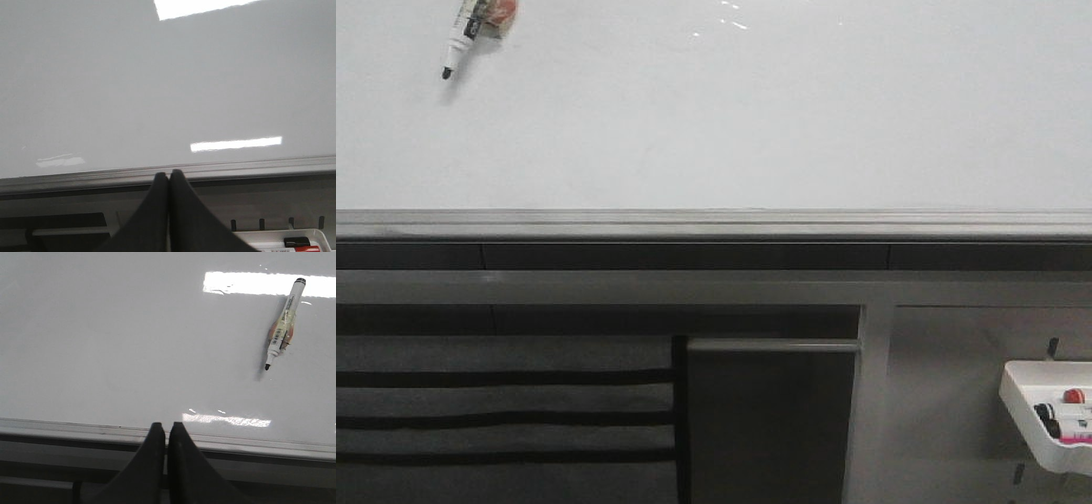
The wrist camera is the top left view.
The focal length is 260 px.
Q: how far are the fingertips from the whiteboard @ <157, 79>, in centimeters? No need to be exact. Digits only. 24
